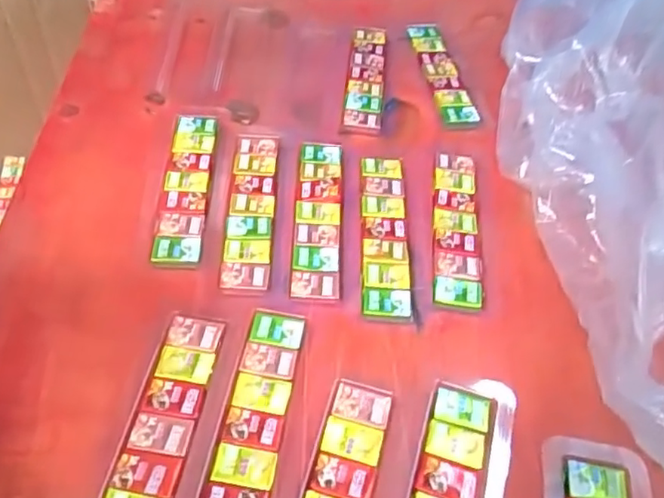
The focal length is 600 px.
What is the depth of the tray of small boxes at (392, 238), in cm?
35.0
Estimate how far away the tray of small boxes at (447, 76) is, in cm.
45.7
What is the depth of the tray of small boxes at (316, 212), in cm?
35.3
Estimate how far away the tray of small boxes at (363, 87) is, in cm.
44.3
